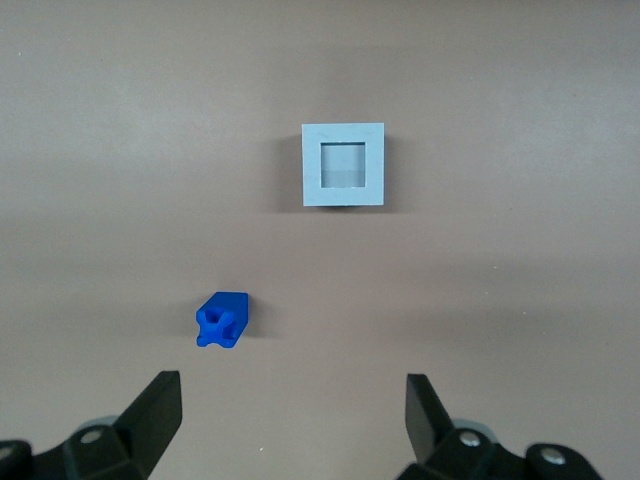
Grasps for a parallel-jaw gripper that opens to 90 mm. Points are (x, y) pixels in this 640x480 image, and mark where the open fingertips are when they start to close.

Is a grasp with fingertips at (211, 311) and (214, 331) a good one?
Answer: No

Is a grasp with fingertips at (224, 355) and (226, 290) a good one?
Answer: Yes

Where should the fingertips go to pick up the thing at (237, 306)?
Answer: [[222, 354], [227, 290]]

